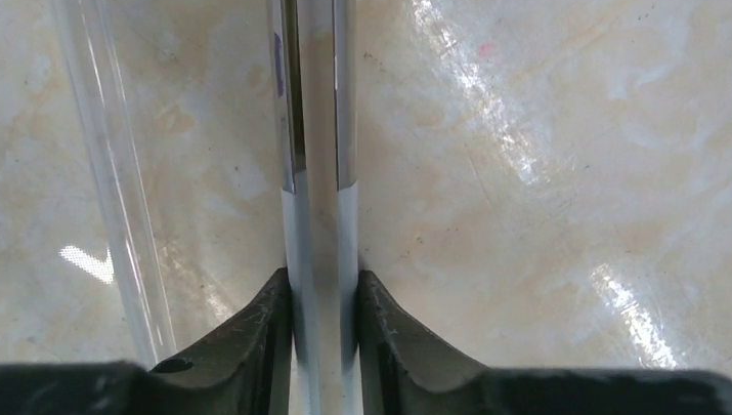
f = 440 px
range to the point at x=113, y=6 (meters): 0.12
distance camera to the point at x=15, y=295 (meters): 0.15
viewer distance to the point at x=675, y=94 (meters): 0.13
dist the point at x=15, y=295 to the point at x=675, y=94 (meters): 0.23
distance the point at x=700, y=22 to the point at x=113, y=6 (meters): 0.16
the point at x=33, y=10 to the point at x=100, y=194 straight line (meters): 0.05
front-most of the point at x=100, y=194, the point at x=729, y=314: point at x=100, y=194
